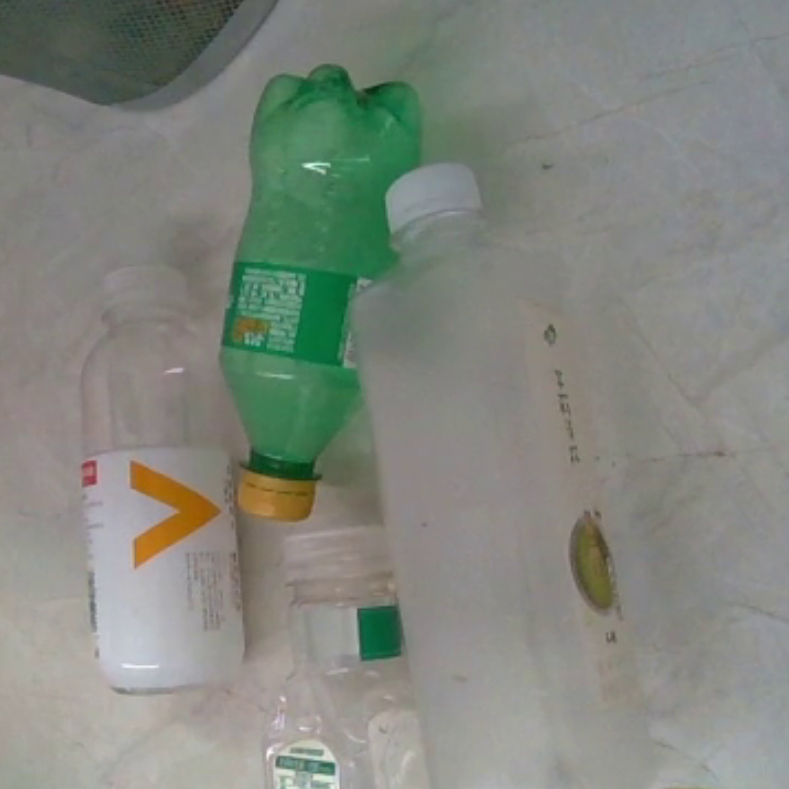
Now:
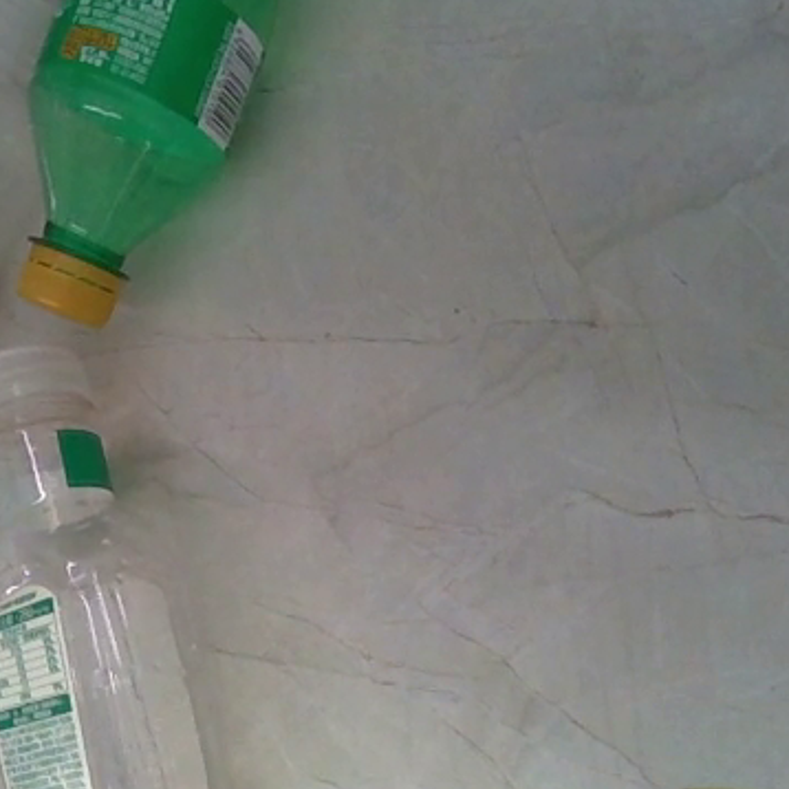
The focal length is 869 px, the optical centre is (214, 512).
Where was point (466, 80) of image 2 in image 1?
[565, 257]
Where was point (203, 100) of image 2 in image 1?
[343, 346]
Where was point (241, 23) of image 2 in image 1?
[361, 280]
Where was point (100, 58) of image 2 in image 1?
[258, 340]
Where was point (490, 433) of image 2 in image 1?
[647, 561]
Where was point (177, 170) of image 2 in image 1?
[339, 395]
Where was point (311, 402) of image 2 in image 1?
[492, 550]
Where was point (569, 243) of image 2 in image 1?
[684, 384]
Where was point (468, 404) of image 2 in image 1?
[623, 538]
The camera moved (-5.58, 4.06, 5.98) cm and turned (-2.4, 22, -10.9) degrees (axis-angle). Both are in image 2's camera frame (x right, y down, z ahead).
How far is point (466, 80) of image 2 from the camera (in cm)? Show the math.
Match in image 1: (565, 257)
Lens distortion: small
With the camera's turn undone = (565, 257) rotated by (2.4, -22, 10.9) degrees = (259, 275)
Disparity in x = 259 − 466 = -207 px
Pixels from centre = 259 − 214 = 45 px
Depth = (focal length × move right − pixels from centre × move ahead) ÷ disparity = (869 × (-5.58) − 45 × 5.98) ÷ (-207) = (-4849.02 − 269.1) ÷ (-207) = -5118.12 ÷ (-207) = 24.7 cm
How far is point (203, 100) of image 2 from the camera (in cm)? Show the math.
Match in image 1: (343, 346)
Lens distortion: small
With the camera's turn undone = (343, 346) rotated by (2.4, -22, 10.9) degrees = (40, 301)
Disparity in y = 301 − 100 = 201 px
Pixels from centre = 301 − 512 = -211 px
Depth = (focal length × move down − pixels from centre × move ahead) ÷ disparity = (869 × 4.06 − (-211) × 5.98) ÷ 201 = (3528.14 − (-1261.78)) ÷ 201 = 4789.92 ÷ 201 = 23.8 cm
